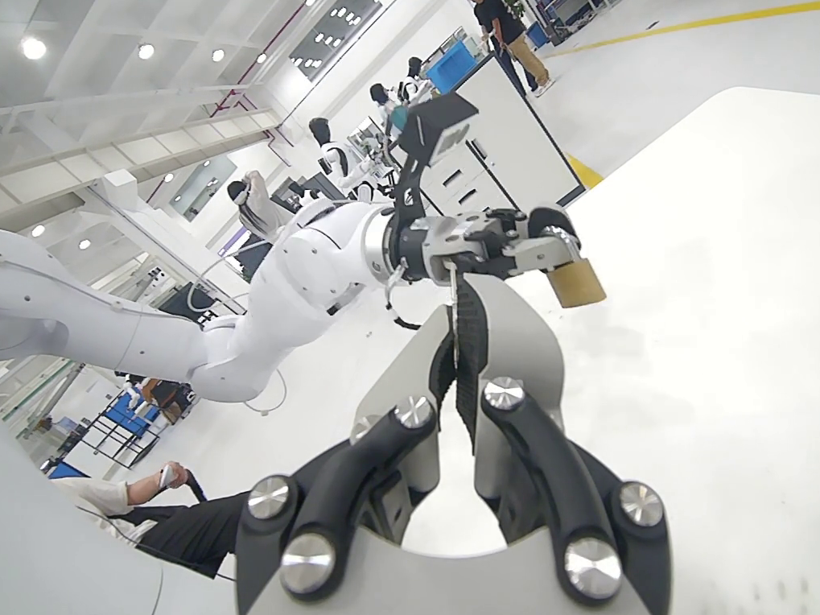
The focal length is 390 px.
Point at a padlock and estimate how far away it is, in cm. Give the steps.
Pixel: (576, 284)
Endpoints: (567, 264), (585, 305)
Apparent size = √((585 - 567)² + (305 - 264)²) = 45 px
True size ≈ 3.5 cm
Distance from the camera = focal length × true size / apparent size = 390 × 3.5 / 45 = 30.3 cm
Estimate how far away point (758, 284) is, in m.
0.292
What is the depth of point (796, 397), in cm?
22.2
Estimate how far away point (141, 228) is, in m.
4.237
